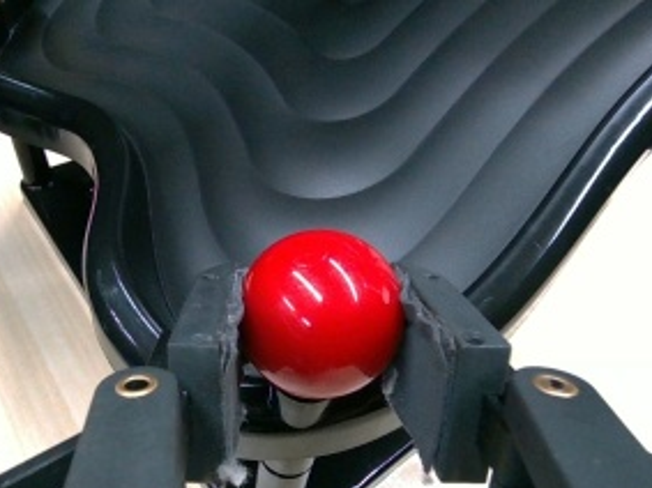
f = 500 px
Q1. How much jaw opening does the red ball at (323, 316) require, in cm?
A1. It measures about 2.8 centimeters.

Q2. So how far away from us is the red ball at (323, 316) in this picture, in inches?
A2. Roughly 3.3 inches from the viewpoint.

